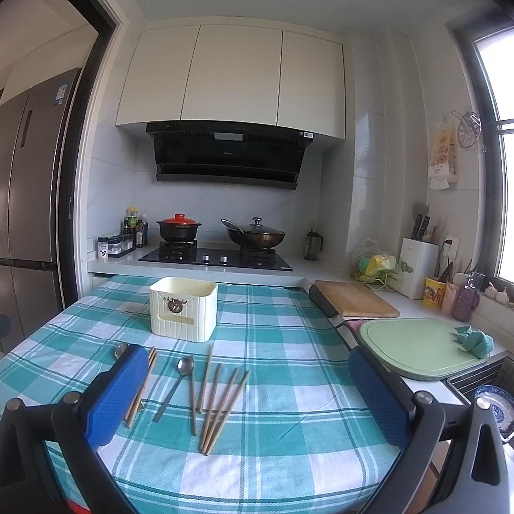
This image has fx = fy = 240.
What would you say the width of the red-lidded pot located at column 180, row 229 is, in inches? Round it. 8
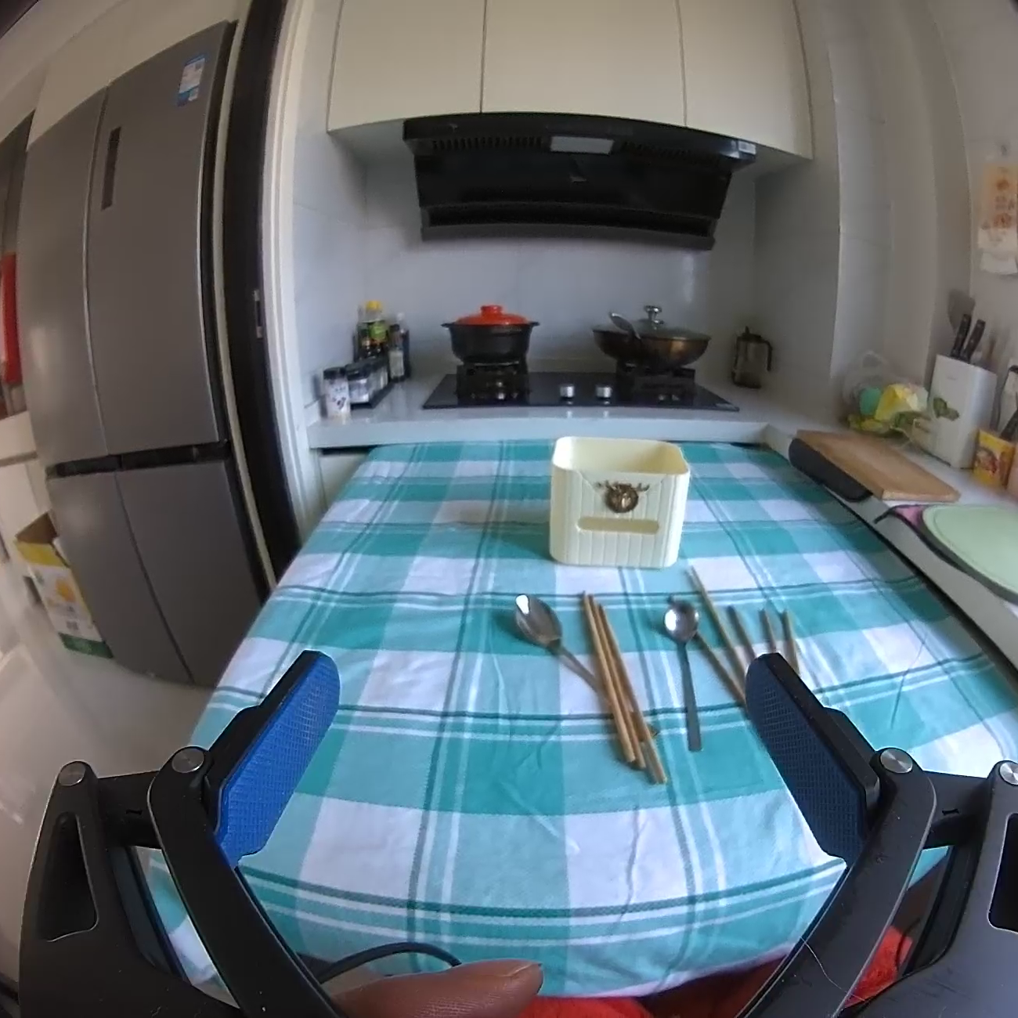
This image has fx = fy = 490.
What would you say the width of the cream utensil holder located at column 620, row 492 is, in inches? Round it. 6
